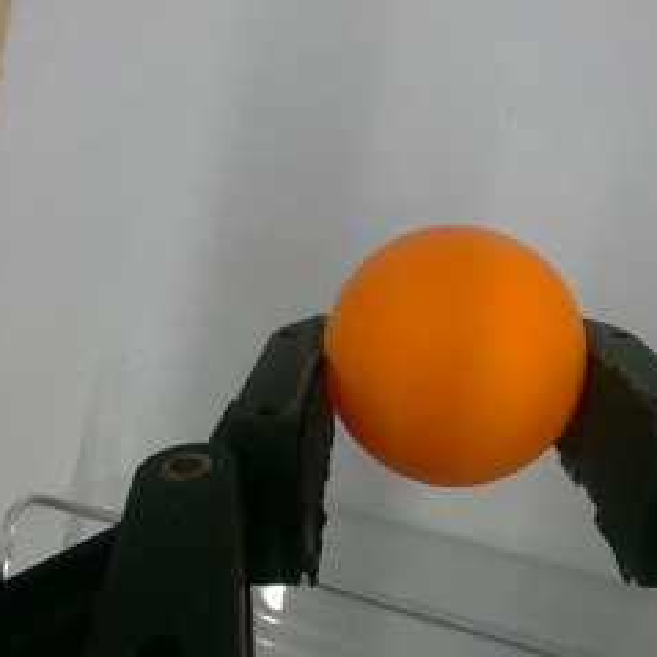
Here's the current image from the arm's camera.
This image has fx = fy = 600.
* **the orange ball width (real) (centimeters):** 3.5
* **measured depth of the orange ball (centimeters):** 7.3
